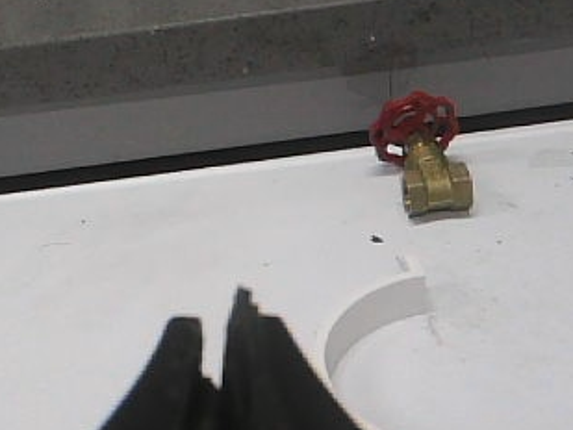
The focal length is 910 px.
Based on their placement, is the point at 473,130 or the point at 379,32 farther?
the point at 473,130

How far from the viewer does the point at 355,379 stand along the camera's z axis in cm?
39.0

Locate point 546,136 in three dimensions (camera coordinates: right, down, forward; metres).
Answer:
(0.159, -0.049, 0.571)

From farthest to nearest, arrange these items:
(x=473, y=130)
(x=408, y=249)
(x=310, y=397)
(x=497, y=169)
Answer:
(x=473, y=130) > (x=497, y=169) > (x=408, y=249) > (x=310, y=397)

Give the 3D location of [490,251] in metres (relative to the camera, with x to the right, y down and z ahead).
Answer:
(0.102, 0.018, 0.466)

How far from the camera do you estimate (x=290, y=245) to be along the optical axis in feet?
1.595

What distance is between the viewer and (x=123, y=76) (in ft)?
1.791

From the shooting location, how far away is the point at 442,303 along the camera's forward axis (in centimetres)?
43.2

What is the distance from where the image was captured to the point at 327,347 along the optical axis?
0.391 metres

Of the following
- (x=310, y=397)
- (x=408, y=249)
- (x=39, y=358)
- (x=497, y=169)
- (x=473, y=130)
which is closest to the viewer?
(x=310, y=397)

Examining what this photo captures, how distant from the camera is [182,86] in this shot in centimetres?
55.3

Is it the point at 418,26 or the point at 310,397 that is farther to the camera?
the point at 418,26

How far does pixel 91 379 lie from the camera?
403mm

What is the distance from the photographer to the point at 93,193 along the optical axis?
55.9cm

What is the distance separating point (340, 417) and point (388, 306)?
326 millimetres

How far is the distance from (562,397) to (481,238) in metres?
0.122

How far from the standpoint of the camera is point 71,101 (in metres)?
0.551

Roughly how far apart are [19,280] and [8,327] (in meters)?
0.041

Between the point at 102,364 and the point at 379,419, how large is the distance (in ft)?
0.420

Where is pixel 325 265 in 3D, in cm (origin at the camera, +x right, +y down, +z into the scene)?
(2.0, 2.6, 46.8)

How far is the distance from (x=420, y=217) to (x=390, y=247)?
0.034m

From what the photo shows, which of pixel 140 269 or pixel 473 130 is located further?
pixel 473 130

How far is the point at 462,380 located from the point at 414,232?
121 mm
